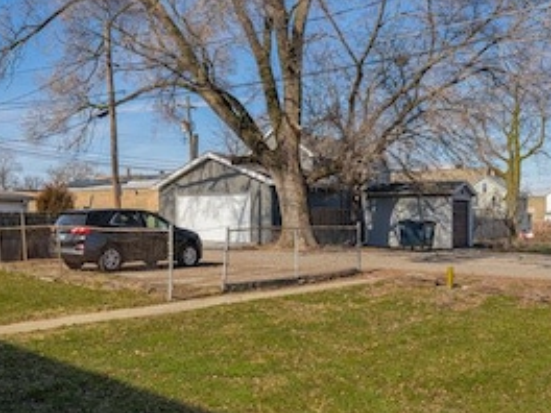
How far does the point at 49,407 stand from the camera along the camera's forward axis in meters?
4.99

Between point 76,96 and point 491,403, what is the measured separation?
16.5 meters

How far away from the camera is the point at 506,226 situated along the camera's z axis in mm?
37334

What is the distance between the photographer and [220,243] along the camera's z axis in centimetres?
2911

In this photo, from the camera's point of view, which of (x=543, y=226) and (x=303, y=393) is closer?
(x=303, y=393)

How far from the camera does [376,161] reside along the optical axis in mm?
22965

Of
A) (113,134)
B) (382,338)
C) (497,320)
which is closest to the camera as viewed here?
(382,338)

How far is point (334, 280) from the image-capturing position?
15072mm

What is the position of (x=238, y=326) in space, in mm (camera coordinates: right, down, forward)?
(-535, 1621, 8897)

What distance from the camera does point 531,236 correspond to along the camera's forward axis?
46.1 metres

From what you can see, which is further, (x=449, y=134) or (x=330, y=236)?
(x=330, y=236)

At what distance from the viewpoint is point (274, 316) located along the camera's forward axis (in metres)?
9.86

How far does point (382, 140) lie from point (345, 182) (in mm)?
5400

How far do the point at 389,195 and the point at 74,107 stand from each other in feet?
56.1

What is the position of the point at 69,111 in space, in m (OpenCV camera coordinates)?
(-6.40, -2.96, 19.48)

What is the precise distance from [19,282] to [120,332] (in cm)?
606

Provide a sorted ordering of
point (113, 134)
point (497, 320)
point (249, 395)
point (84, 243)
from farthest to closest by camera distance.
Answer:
1. point (113, 134)
2. point (84, 243)
3. point (497, 320)
4. point (249, 395)

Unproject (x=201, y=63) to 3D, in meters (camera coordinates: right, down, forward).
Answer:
(-2.39, -4.47, 20.32)

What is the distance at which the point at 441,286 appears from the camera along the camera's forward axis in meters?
13.7

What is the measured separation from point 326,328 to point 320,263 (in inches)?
344

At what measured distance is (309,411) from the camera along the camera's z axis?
5.22 meters

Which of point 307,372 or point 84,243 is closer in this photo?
point 307,372

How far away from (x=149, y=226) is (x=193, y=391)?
1095 cm
